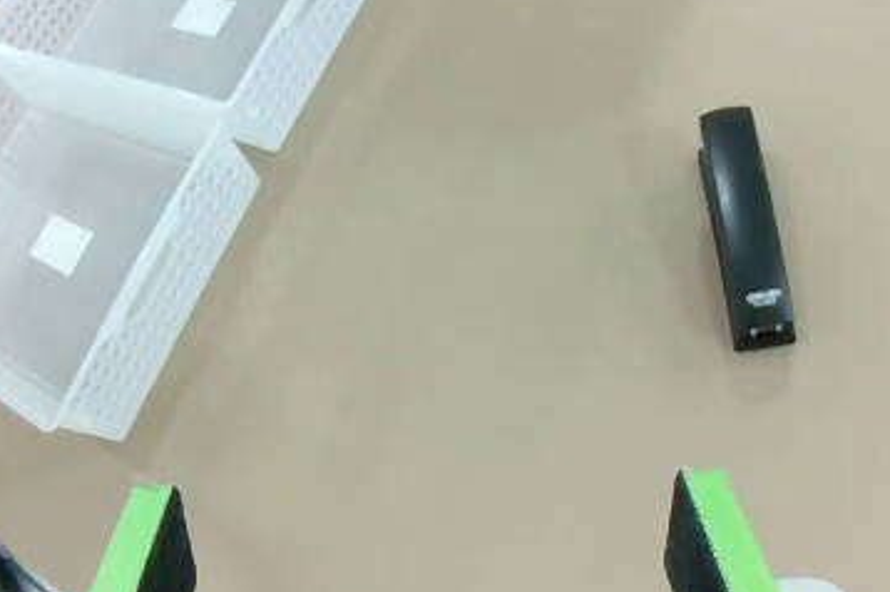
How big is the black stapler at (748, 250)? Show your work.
Physical size: about 12.2 cm
Edges: (722, 108), (767, 347)
Size in pixels = sqrt((767 - 722)^2 + (347 - 108)^2) = 243 px
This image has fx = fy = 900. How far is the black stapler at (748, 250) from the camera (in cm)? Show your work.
Distance from the camera = focal length * physical size / size in pixels = 900 * 12.2 / 243 = 45.2 cm
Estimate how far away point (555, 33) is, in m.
0.559
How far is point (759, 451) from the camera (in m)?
0.417
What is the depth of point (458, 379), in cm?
48.6
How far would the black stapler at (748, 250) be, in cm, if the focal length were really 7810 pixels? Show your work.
Distance from the camera = focal length * physical size / size in pixels = 7810 * 12.2 / 243 = 392.1 cm
